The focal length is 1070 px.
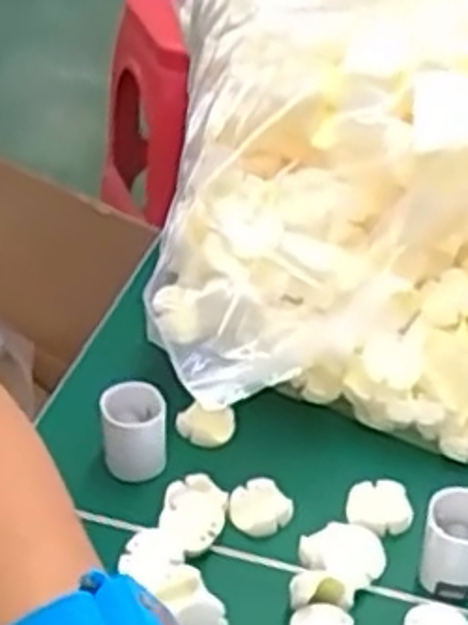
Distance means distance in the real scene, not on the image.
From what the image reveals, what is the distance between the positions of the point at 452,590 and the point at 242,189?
0.669 ft

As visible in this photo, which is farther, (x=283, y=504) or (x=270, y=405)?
(x=270, y=405)

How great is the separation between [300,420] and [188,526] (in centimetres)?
9.4

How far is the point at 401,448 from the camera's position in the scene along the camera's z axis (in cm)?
50.4

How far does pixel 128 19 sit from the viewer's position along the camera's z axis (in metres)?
1.646

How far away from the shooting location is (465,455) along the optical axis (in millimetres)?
499

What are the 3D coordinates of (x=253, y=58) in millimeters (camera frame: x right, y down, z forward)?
(9, -127, 561)

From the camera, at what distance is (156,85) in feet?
5.297

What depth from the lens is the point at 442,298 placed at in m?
0.519

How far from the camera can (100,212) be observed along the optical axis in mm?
906

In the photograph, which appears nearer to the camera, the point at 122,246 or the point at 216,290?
the point at 216,290

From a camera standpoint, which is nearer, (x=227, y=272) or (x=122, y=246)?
(x=227, y=272)

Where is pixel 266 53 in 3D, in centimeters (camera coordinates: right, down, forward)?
(1.6, -13.0, 56.1)

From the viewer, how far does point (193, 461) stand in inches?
19.57

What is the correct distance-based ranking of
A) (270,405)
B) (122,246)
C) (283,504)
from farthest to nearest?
(122,246) > (270,405) > (283,504)

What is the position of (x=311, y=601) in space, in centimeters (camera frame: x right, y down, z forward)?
(3.1, 11.5, 42.2)

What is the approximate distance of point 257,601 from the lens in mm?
432

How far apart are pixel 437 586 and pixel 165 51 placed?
122.9 cm

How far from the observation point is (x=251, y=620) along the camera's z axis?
0.423 m

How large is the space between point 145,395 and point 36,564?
0.201 metres

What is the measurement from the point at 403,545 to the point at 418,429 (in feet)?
0.216

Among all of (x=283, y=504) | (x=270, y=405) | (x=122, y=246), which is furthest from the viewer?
(x=122, y=246)

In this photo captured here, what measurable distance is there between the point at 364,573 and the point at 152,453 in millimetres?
110
